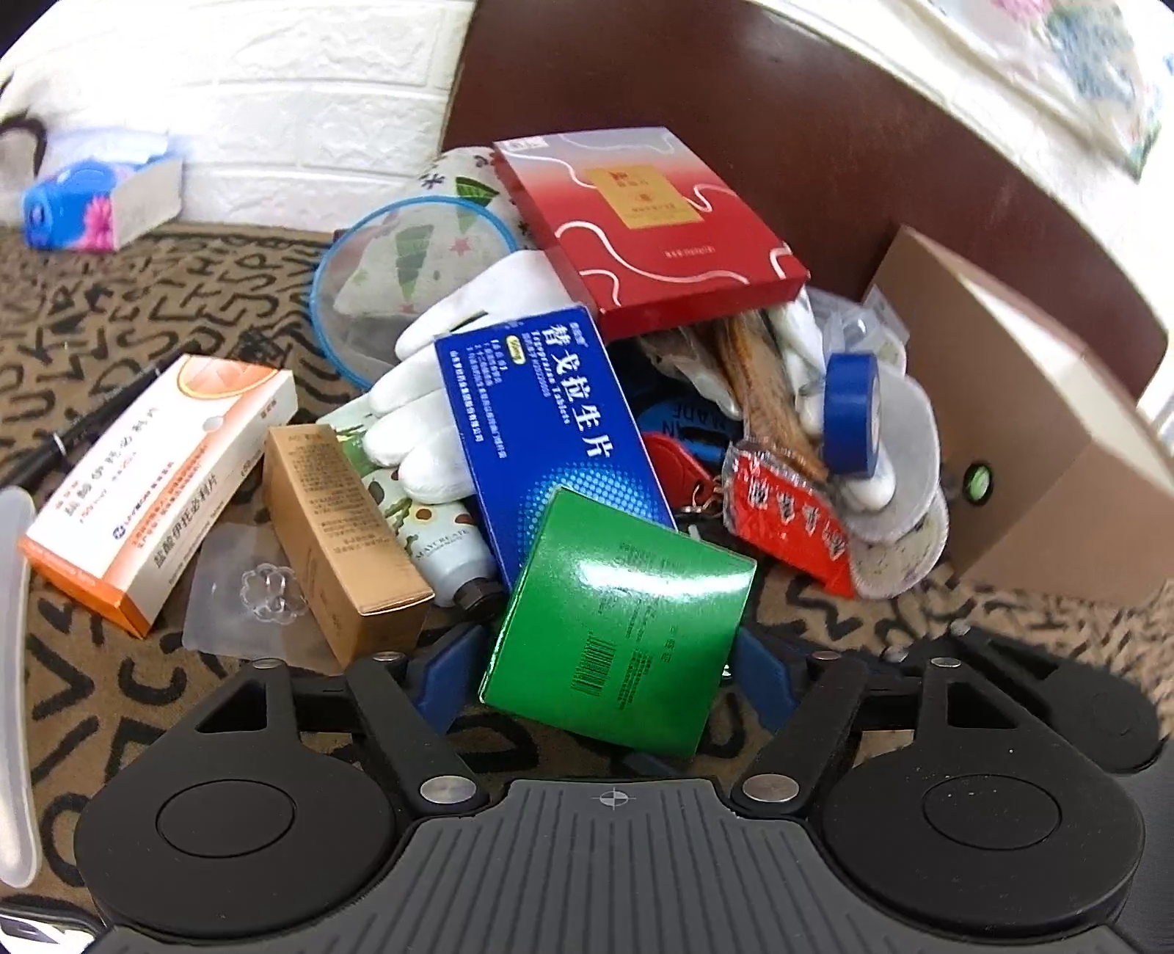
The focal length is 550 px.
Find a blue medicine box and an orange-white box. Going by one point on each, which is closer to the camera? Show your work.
Blue medicine box: pixel (544, 425), depth ≈ 17.3 cm
Orange-white box: pixel (147, 484), depth ≈ 13.0 cm
Depths: 13.0 < 17.3
Closer to the camera: orange-white box
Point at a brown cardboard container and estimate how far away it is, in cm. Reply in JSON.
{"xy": [1028, 455], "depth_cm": 22.6}
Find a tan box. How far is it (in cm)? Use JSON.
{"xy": [338, 528], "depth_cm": 14.2}
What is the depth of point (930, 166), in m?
0.330
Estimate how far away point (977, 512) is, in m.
0.261
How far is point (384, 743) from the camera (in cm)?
6.9
